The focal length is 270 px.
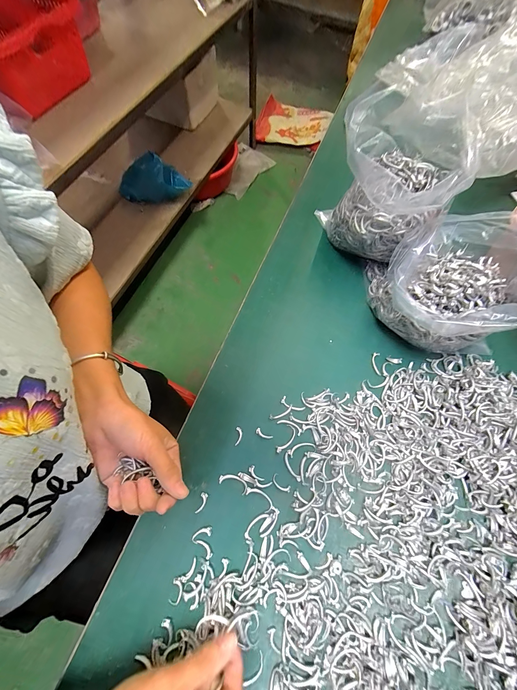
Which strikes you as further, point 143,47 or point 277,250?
point 143,47

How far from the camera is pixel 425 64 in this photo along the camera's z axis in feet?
1.772

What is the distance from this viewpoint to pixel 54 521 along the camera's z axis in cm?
23.8

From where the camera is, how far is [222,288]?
1196 millimetres

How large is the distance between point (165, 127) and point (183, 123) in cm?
8.6

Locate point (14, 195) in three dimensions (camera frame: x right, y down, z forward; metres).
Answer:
(-0.172, -0.106, 0.189)

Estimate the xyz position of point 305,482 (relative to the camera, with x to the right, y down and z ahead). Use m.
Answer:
(0.051, 0.148, 0.289)

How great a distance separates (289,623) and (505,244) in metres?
0.432

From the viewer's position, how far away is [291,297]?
37.8 centimetres

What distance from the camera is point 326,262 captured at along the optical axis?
0.407 m

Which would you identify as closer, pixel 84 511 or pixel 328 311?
pixel 84 511

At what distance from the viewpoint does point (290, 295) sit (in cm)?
37.9

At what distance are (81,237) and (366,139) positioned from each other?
13.15 inches

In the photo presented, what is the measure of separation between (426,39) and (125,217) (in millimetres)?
1064

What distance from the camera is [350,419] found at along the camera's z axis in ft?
1.030

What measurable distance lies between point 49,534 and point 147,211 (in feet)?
3.726

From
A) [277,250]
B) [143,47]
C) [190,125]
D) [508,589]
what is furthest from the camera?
[190,125]

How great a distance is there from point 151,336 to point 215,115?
42.94 inches

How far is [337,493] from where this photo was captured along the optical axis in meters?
0.286

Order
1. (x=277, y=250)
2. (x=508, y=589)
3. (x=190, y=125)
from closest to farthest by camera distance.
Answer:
(x=508, y=589) → (x=277, y=250) → (x=190, y=125)

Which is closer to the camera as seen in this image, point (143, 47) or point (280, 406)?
point (280, 406)

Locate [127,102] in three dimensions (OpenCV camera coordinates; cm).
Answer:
(-38.9, -71.9, 79.5)

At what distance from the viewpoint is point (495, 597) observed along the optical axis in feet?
0.835
